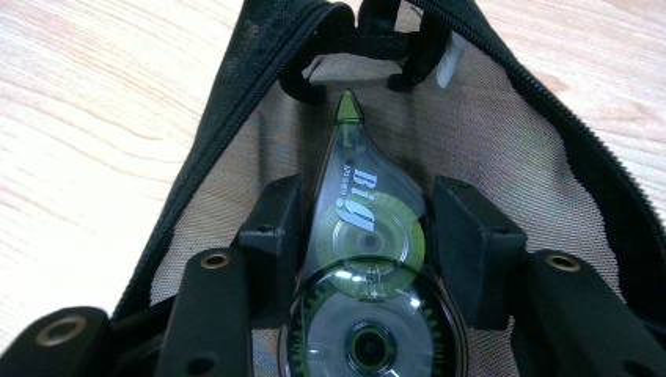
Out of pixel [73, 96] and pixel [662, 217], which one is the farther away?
That's pixel [73, 96].
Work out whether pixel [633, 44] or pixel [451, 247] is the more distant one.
It's pixel [633, 44].
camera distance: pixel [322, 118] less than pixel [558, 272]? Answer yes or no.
no
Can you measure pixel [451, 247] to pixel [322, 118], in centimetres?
It comes to 9.0 cm.
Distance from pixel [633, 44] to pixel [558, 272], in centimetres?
I'd say 15.1 cm.
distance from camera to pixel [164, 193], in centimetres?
The camera is 15.4 cm from pixel [164, 193].
